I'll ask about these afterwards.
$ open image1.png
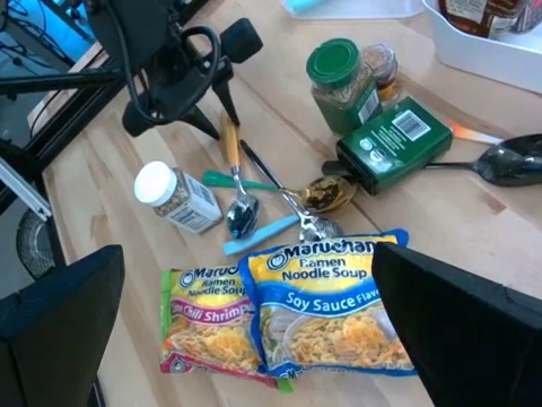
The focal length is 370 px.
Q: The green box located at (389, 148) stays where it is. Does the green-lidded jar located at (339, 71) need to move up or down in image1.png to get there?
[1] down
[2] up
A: [1]
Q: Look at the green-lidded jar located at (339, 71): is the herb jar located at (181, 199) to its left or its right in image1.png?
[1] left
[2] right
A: [1]
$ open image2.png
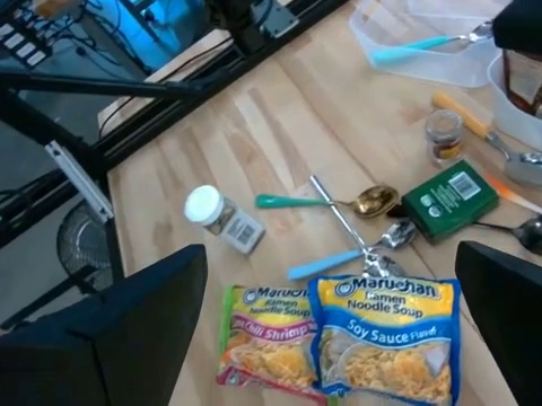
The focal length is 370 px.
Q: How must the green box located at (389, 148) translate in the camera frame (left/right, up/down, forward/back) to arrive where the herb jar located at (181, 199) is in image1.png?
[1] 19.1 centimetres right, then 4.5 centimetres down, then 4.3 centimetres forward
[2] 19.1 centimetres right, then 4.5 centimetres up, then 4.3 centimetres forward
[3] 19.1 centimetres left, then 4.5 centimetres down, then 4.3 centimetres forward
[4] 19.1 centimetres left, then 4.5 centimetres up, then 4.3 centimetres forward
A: [3]
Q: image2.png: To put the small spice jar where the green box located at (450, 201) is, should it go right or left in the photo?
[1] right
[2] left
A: [1]
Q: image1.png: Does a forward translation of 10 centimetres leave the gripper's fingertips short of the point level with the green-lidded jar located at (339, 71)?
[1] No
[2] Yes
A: [2]
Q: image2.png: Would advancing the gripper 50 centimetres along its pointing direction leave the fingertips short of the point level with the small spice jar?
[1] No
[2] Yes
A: [1]
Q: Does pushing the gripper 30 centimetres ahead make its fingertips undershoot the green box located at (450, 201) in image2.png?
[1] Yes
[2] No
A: [2]
